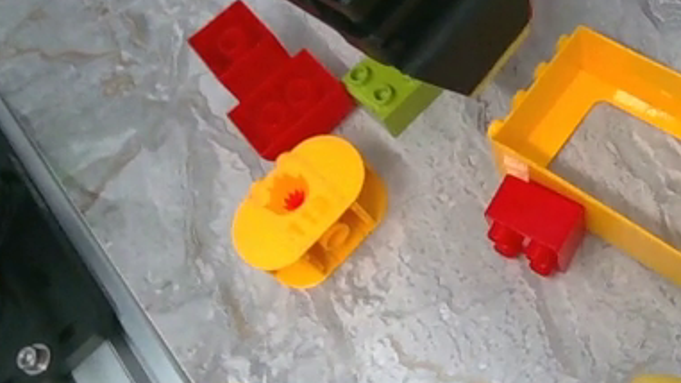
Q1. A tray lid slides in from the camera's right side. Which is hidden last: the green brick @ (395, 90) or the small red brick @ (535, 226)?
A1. the green brick

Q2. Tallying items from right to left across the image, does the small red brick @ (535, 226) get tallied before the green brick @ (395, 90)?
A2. yes

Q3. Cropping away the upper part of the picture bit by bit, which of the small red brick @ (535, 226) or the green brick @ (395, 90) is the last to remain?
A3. the small red brick

